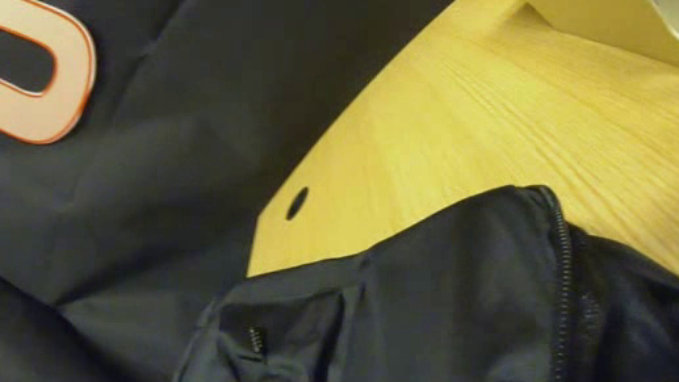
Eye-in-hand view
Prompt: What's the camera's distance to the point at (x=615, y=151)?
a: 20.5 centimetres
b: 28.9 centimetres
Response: a

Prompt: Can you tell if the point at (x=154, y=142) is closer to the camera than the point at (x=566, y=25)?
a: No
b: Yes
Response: a

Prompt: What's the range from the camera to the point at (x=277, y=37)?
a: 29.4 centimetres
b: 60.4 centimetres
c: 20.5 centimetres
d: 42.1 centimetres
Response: b

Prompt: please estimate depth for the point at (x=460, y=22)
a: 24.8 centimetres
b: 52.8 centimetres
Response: b

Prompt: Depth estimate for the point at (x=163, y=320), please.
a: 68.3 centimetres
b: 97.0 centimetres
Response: b

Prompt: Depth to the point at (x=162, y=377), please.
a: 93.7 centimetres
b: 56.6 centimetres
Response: a

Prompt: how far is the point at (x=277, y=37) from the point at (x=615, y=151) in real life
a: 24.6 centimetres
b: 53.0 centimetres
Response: b

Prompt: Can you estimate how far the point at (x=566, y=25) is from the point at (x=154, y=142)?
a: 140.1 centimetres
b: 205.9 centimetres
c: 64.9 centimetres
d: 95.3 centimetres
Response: c

